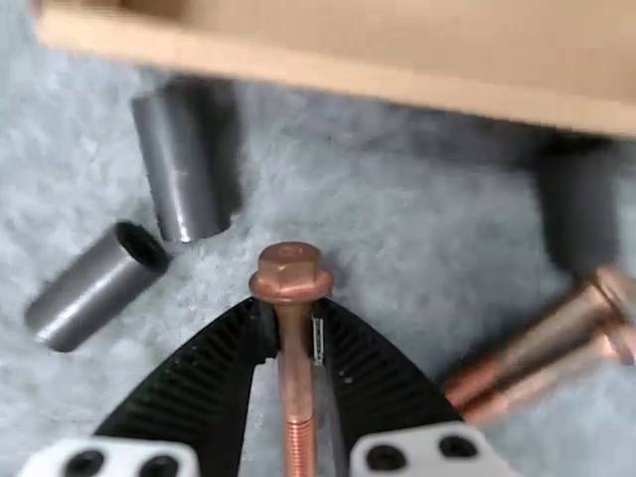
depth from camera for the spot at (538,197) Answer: About 158 millimeters.
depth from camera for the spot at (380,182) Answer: About 156 millimeters.
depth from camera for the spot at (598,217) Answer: About 146 millimeters.
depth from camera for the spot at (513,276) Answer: About 163 millimeters.
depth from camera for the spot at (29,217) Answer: About 159 millimeters.
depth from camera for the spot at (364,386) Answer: About 95 millimeters.
